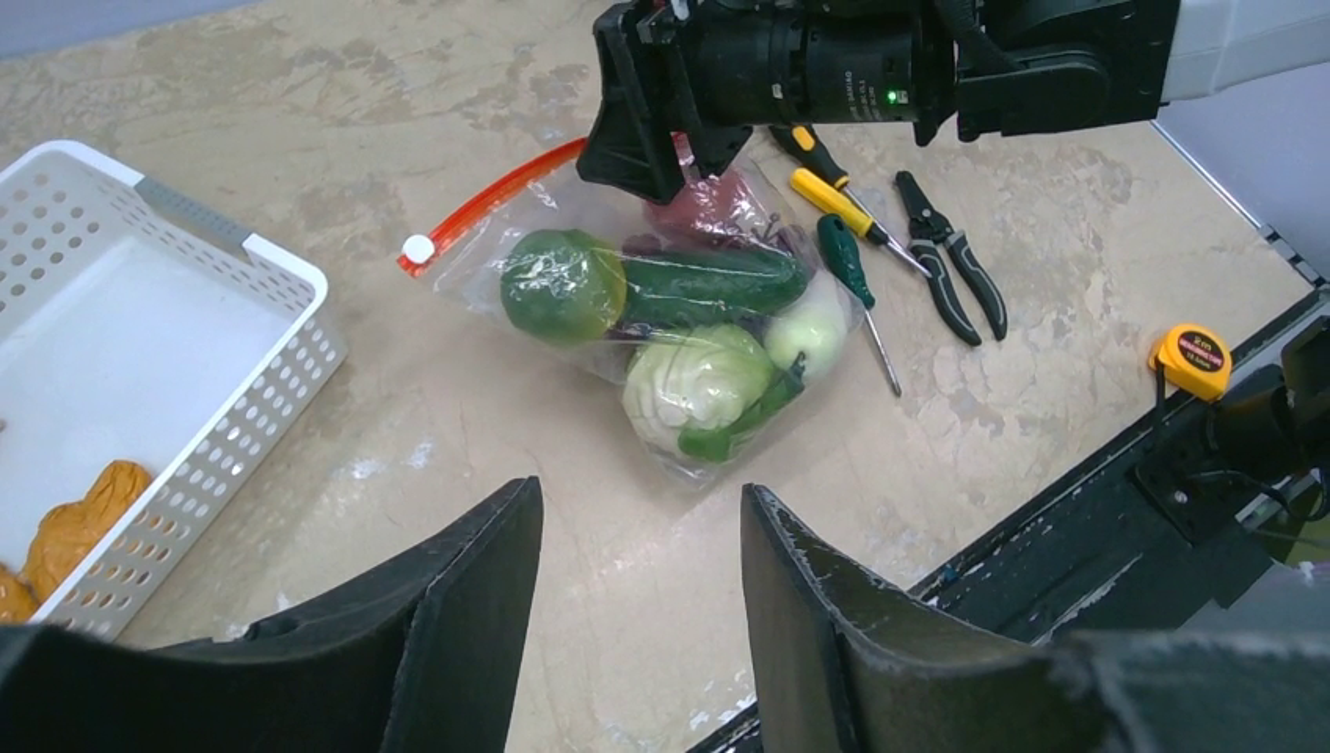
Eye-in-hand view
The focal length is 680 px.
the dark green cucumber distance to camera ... 0.411 m
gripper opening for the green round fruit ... 0.072 m
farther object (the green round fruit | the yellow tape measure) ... the yellow tape measure
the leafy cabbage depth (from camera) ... 0.406 m
